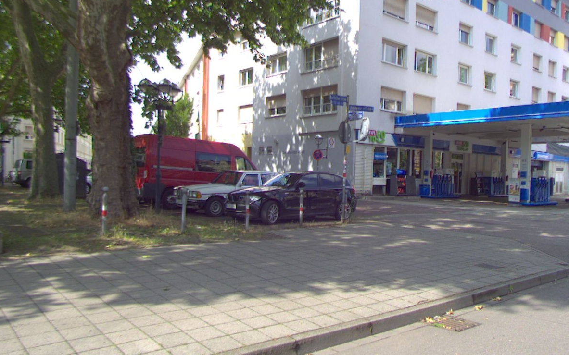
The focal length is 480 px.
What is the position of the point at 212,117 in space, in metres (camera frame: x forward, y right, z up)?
(42.07, -6.18, 5.01)

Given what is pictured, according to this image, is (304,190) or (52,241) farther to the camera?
(304,190)

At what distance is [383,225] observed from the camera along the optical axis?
12737mm

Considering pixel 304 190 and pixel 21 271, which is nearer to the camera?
pixel 21 271

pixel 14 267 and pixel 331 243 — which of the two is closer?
pixel 14 267

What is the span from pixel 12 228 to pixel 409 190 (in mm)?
22909

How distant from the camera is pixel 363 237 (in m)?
10.6

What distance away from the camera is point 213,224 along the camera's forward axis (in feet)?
39.7

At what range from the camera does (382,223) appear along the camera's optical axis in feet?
43.6

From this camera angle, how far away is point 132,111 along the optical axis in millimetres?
11402

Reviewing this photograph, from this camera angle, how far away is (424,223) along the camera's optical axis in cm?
1403

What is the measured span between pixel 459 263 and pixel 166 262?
4.80 metres

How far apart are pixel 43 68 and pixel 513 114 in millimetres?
20846

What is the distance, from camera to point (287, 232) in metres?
10.9

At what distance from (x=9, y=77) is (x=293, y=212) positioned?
2745 cm

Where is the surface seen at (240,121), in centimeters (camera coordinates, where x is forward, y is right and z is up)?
(3904, -353, 437)

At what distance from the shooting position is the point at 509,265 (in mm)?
8034

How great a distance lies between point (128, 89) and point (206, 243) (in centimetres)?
464

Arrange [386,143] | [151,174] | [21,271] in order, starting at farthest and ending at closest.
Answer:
[386,143]
[151,174]
[21,271]

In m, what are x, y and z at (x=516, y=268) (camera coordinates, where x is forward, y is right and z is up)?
(7.81, 3.91, -1.47)

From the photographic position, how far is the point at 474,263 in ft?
26.1

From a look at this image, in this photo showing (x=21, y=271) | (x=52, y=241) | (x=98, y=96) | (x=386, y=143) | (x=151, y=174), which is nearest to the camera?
(x=21, y=271)

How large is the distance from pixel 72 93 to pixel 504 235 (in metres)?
12.6
